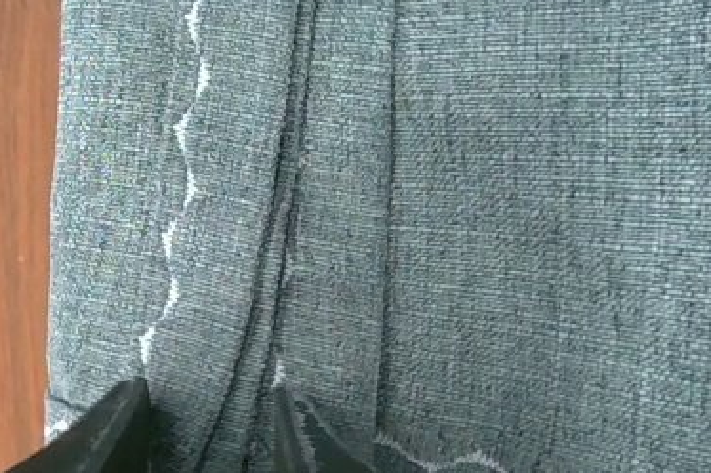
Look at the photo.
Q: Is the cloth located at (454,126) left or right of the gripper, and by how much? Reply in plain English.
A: Roughly 4.6 cm to the right for the cloth located at (454,126).
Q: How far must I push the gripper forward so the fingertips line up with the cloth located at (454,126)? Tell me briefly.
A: The cloth located at (454,126): 3.4 cm.
